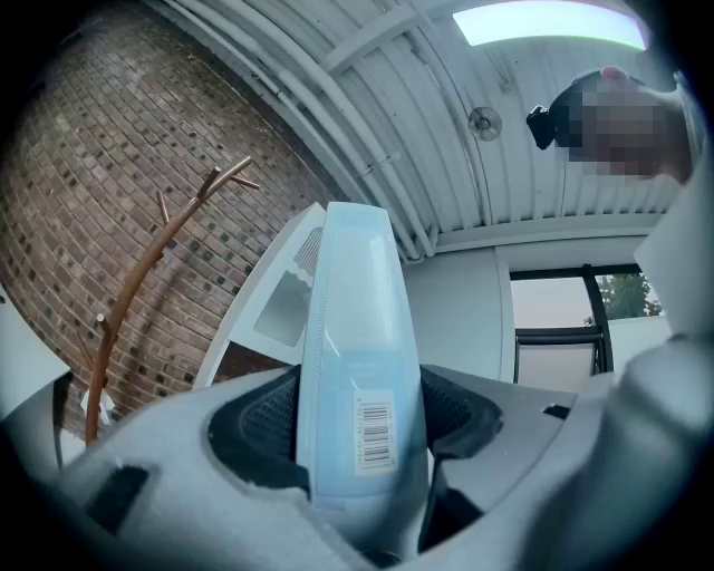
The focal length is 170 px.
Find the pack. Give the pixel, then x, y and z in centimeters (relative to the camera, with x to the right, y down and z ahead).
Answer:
[355, 367], at (-0.1, 4.3, 8.1)

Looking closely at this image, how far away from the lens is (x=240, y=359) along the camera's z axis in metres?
0.681

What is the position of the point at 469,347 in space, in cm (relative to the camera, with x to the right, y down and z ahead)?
(86.1, 49.1, 111.0)

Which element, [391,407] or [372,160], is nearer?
[391,407]

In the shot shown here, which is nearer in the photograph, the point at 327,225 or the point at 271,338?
the point at 327,225

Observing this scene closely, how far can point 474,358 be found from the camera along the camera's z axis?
1038mm

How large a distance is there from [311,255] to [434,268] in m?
1.465

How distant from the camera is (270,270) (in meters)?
0.538

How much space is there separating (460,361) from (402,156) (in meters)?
1.747

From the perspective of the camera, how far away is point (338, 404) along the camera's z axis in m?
0.069

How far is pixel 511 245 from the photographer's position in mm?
1253

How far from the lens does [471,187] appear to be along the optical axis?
1.214 m

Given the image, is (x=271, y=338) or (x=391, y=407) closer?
(x=391, y=407)

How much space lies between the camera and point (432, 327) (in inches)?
54.91

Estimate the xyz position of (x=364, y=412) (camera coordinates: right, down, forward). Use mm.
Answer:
(3, 60, 67)

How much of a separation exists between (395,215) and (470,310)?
101.8 cm

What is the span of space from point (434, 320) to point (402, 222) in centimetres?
94.5

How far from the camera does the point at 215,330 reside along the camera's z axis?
0.612 meters
